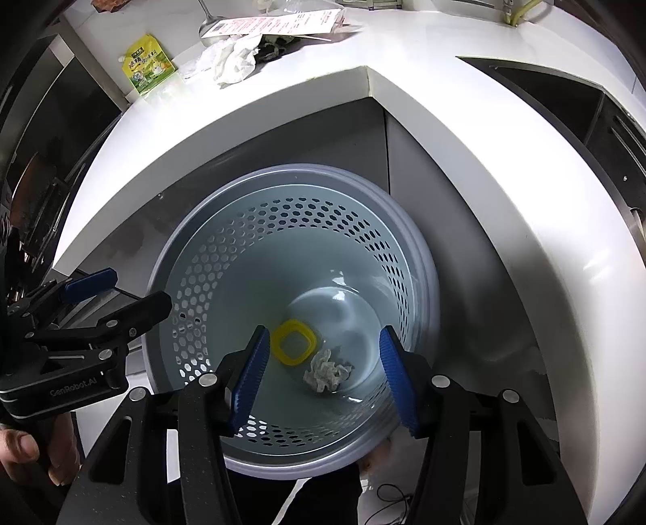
Compute the depth of the point at (x=473, y=199) in camera coordinates. Roughly is fine. roughly 12 centimeters
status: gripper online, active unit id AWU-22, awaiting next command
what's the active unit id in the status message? AWU-22
The crumpled tissue at (x=326, y=371) is how far from the camera? Roughly is fine. roughly 36 centimeters
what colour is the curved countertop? the curved countertop is white.
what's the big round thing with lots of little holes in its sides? a plastic basket
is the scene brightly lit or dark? brightly lit
